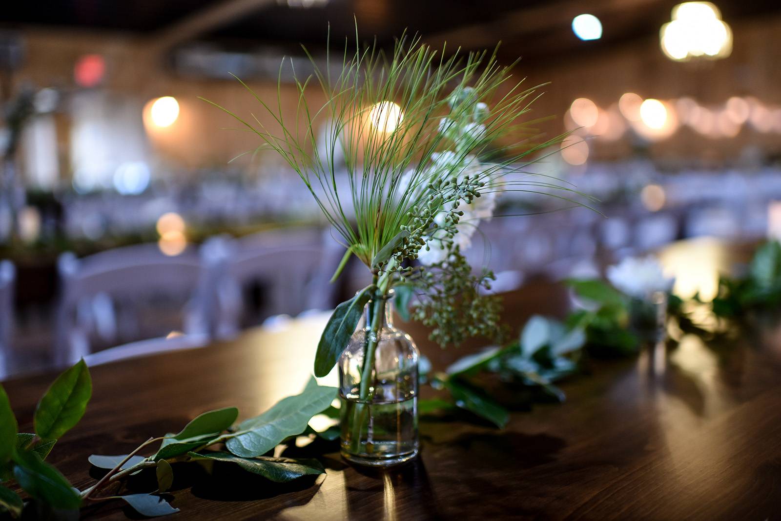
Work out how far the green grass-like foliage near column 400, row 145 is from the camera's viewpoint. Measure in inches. 31.6
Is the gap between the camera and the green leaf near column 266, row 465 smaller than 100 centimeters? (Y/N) Y.
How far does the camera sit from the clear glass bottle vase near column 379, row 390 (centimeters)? 83.3
